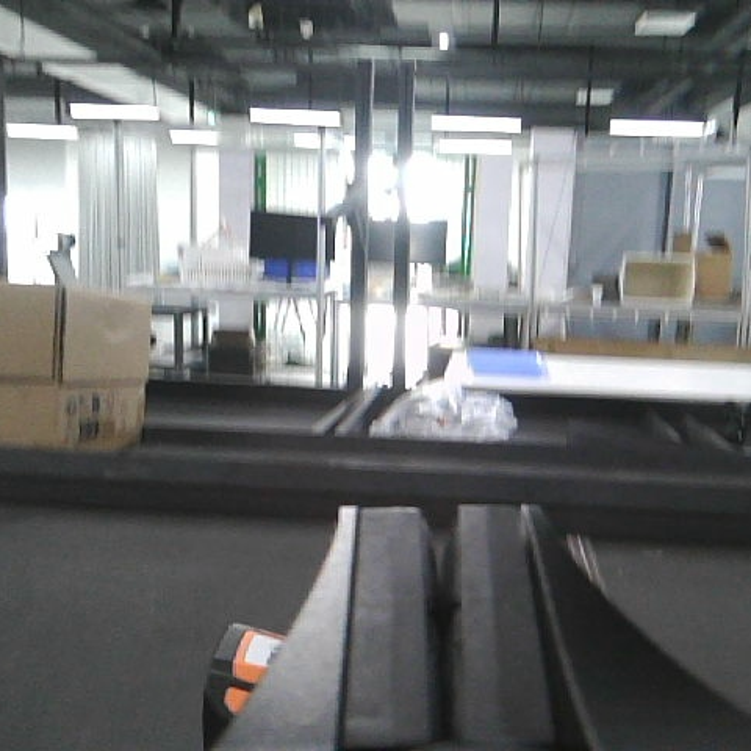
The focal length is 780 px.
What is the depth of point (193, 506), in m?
1.011
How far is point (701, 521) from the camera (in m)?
0.956
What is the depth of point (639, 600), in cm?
81.2
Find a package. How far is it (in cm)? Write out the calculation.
Position in the image: (41, 366)
Endpoints: (37, 446), (44, 287)
Size in the image = √((44 − 37)² + (446 − 287)²) = 159 px
Actual size ≈ 21.3 cm
Distance = focal length × actual size ÷ size in the image = 780 × 21.3 ÷ 159 = 104.5 cm
